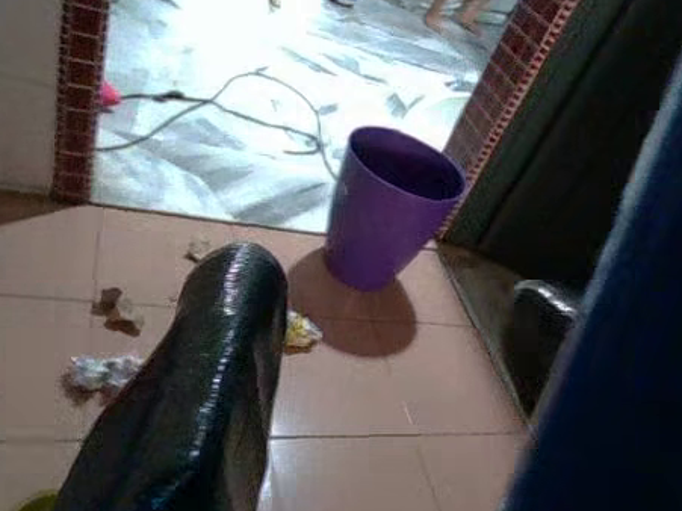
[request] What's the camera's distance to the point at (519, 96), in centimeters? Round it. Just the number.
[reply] 135
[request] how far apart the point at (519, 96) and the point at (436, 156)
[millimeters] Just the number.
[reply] 242
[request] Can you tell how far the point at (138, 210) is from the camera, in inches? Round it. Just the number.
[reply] 49
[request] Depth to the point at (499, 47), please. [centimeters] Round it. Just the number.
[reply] 141
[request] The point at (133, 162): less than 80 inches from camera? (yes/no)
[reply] Yes.
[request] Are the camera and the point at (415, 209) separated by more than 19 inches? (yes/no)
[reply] Yes.
